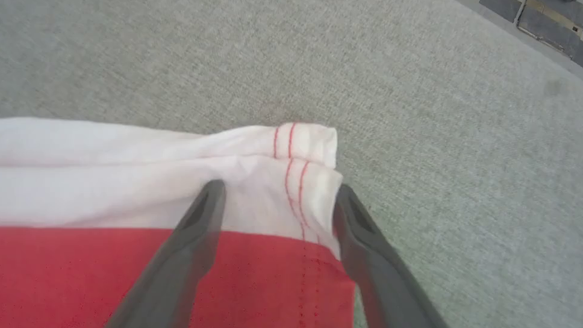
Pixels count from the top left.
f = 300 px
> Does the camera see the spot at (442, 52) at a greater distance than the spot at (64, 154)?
Yes.
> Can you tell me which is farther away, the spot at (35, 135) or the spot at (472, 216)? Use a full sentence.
Comparing the spot at (35, 135) with the spot at (472, 216), the object at greater depth is the spot at (472, 216).
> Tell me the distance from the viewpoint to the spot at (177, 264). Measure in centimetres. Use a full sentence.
The spot at (177, 264) has a depth from the camera of 7.1 cm.
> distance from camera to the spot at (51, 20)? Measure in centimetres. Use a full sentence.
The photo places the spot at (51, 20) at a depth of 11.4 cm.
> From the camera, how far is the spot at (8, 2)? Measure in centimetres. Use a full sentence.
The photo places the spot at (8, 2) at a depth of 11.2 cm.
